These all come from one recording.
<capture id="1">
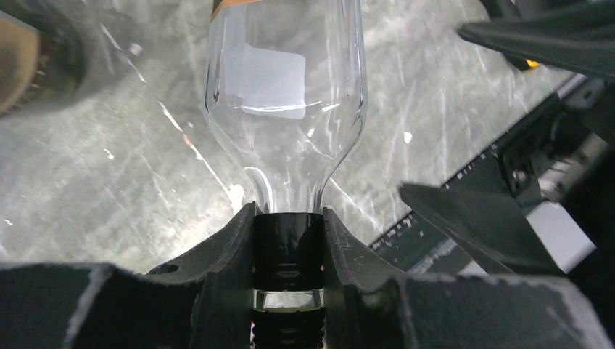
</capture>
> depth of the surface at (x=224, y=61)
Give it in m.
That's 0.150 m.
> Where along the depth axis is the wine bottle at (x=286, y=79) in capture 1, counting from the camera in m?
0.145 m from the camera.
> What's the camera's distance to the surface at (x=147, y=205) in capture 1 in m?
It's roughly 0.236 m from the lens.
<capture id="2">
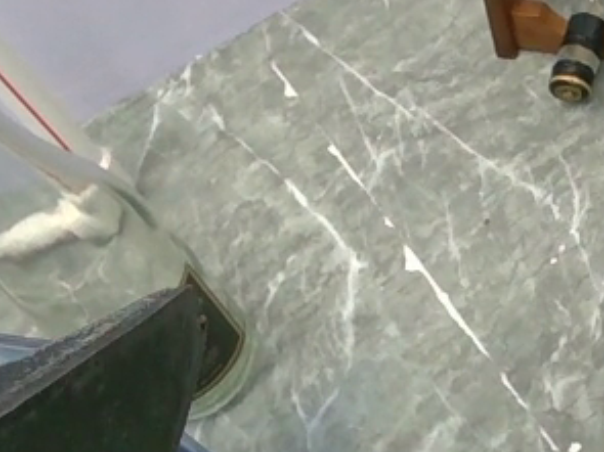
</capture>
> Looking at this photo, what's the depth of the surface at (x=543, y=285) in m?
Looks like 0.530 m.
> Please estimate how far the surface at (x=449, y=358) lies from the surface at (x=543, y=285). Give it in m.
Approximately 0.074 m.
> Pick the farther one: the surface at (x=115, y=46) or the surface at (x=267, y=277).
The surface at (x=115, y=46), I'd say.
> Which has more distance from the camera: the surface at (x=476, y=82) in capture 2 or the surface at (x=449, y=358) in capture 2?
My answer is the surface at (x=476, y=82) in capture 2.
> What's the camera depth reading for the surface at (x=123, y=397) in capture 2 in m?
That's 0.127 m.
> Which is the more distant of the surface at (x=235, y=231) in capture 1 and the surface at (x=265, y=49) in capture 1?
The more distant is the surface at (x=265, y=49) in capture 1.
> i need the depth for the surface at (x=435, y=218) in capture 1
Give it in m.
Roughly 0.178 m.
